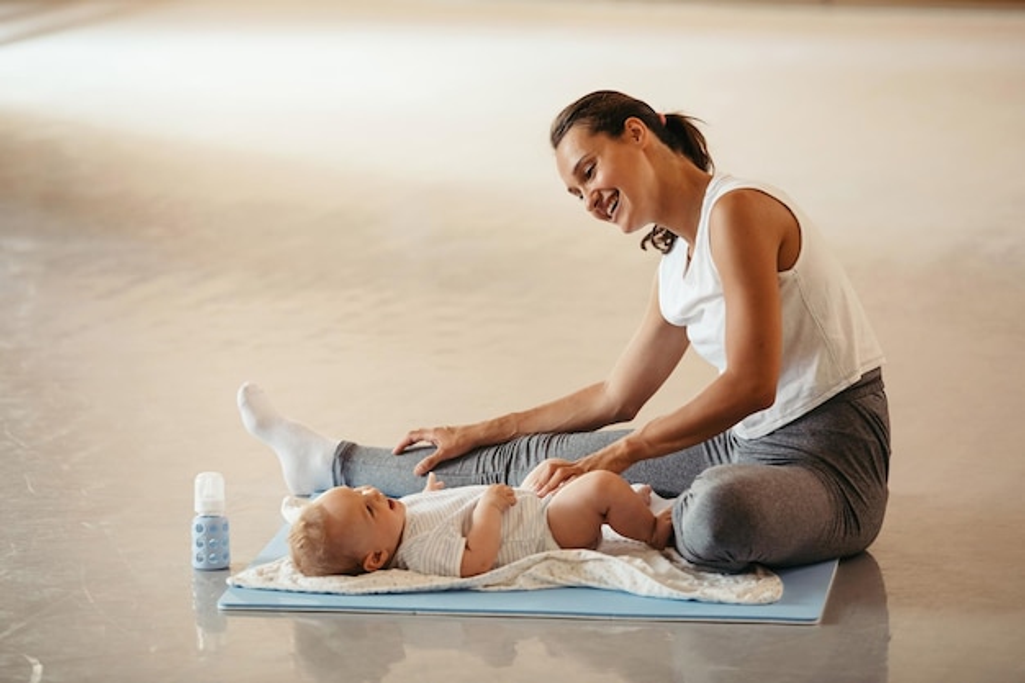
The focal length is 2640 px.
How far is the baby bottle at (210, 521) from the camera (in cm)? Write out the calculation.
Endpoints: (208, 471), (211, 571)
Real size ≈ 18.0 cm
Size in pixels = √((211 - 208)² + (571 - 471)²) = 100 px
Distance from the camera = focal length · real size / size in pixels = 2640 · 18.0 / 100 = 475.2 cm
